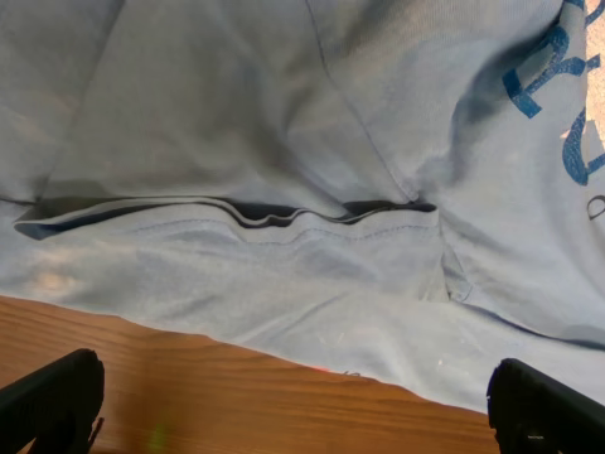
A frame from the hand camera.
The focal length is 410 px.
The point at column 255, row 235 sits 0.209 m from the camera.
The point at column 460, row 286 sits 0.240 m from the camera.
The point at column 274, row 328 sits 0.253 m from the camera.
